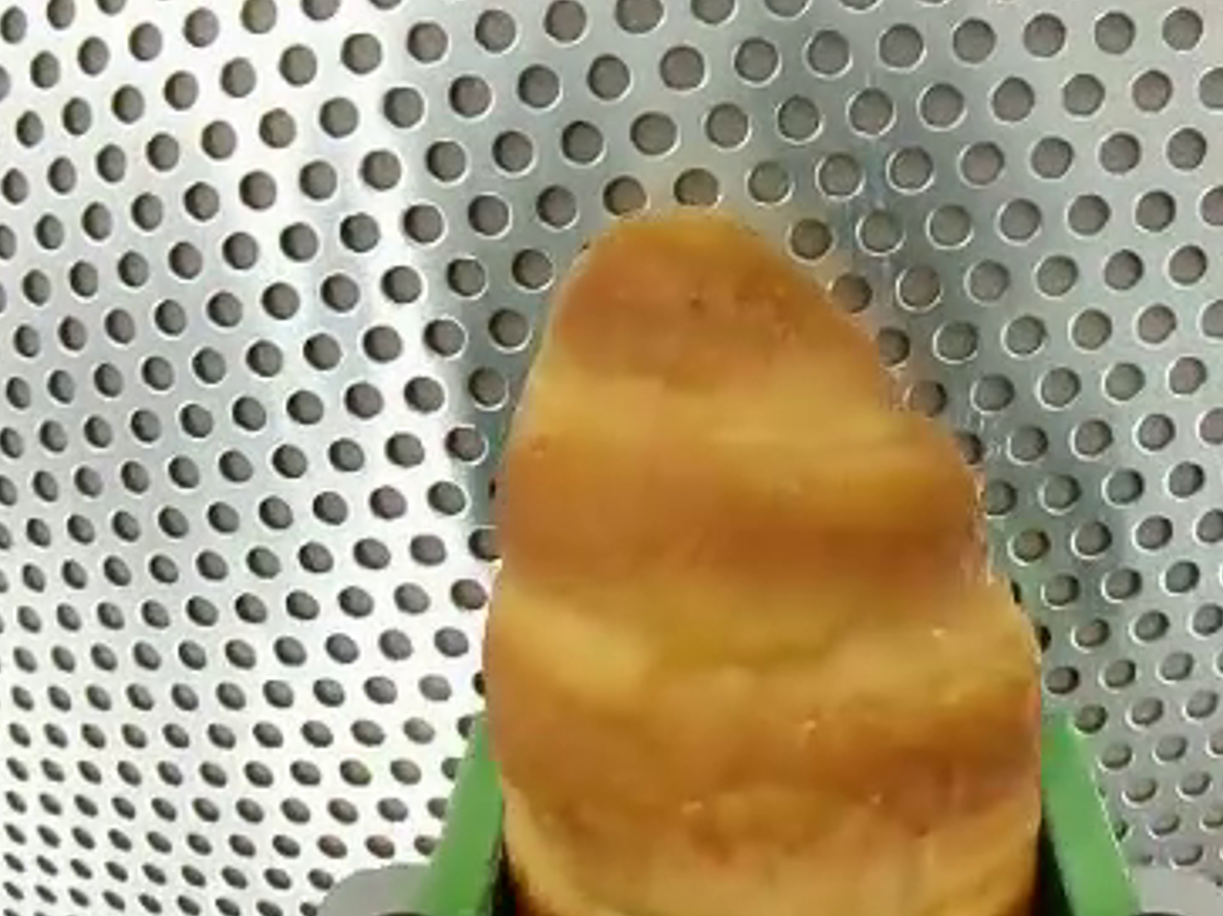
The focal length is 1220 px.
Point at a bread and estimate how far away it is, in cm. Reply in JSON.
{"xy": [766, 705], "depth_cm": 10.3}
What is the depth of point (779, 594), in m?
0.104
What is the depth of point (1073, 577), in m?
0.154
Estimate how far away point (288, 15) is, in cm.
12.9
